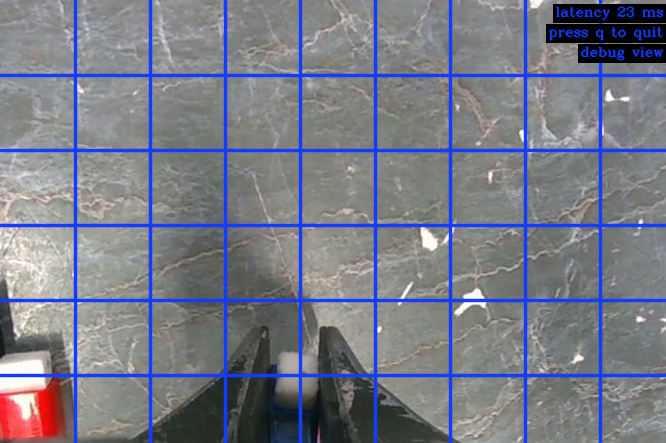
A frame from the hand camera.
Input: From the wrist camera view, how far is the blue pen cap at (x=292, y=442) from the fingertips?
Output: ~27 millimetres
